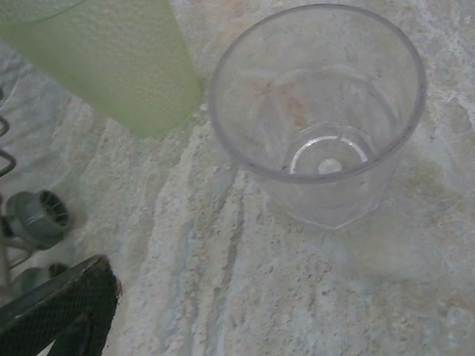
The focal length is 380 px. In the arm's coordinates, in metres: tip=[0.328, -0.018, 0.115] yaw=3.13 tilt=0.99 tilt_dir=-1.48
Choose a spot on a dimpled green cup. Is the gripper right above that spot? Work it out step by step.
Dimpled green cup: pixel (93, 27)
Spot straight below the gripper: (334, 315)
Error right in the image ≈ -0.089 m
Error up in the image ≈ 0.105 m
Image right, in the arm's axes = (cos(yaw), sin(yaw)) = (cos(3.13), sin(3.13)) = (-1.000, 0.012)
Image up, in the arm's axes = (-sin(yaw), cos(yaw)) = (-0.012, -1.000)
Move = error right × image right + error up × image up = -0.089 × (-1.000, 0.012) + 0.105 × (-0.012, -1.000) = (0.088, -0.106) m
Goal = tip + move = (0.328, -0.018) + (0.088, -0.106) = (0.416, -0.124) m
Distance to move = √(0.088² + (-0.106)²) = 0.138 m
Lined up (within 0.02 m)? 0.138 ≥ 0.02, so no
